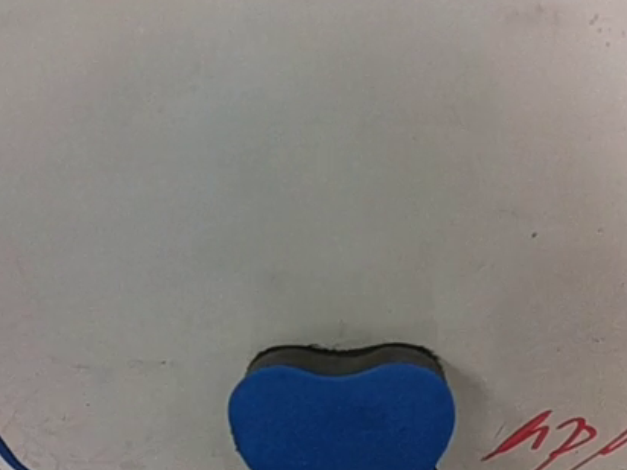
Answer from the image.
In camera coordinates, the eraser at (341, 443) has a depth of 80 mm.
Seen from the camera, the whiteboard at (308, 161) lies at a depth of 74 mm.
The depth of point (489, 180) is 75 mm.
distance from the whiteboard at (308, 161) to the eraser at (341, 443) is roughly 45 mm
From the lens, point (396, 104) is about 68 mm away.
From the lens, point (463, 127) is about 70 mm away.
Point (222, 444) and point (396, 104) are 93 mm apart.
